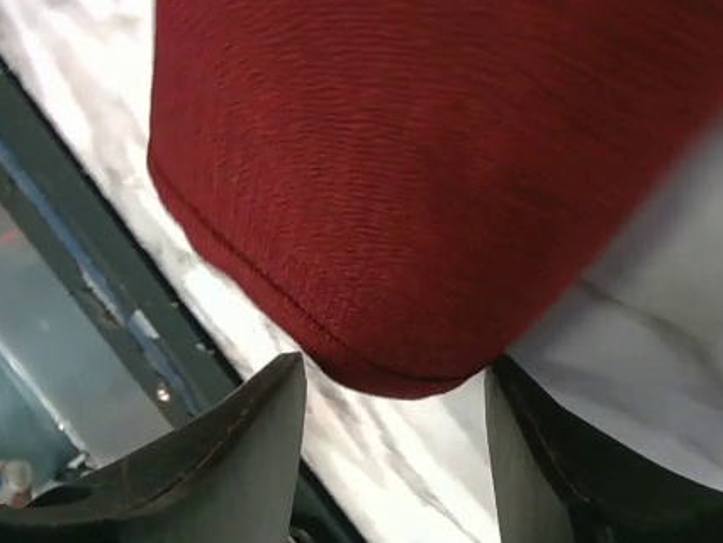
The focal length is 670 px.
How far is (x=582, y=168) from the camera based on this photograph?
3.32 inches

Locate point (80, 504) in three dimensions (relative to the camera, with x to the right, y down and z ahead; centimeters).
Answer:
(-3.0, 2.5, 7.3)

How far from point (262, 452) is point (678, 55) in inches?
3.28

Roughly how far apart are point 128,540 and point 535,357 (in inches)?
3.82

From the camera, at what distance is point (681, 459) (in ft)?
0.410

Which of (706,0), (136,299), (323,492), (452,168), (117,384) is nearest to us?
(706,0)

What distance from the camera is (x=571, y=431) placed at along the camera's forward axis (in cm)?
9.6

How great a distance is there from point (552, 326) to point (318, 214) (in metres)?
0.054

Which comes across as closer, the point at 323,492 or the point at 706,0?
the point at 706,0

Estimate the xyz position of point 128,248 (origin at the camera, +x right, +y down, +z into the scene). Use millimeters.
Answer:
(-98, -10, 291)

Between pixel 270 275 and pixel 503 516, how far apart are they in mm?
62

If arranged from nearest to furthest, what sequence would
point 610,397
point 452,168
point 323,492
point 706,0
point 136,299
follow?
point 706,0, point 452,168, point 610,397, point 323,492, point 136,299

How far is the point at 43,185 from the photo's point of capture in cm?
32.7

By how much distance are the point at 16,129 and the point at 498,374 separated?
0.877ft

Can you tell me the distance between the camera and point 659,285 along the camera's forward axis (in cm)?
10.7

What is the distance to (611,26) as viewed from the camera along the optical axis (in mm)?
73

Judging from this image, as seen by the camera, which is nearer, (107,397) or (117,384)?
(117,384)

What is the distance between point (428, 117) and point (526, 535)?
0.199 ft

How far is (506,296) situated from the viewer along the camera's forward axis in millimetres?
105

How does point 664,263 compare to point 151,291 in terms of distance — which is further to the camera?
point 151,291

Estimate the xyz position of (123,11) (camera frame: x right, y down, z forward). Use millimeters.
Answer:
(-63, -69, 182)

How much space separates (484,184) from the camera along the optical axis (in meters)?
0.091

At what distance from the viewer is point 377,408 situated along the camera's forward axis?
205mm
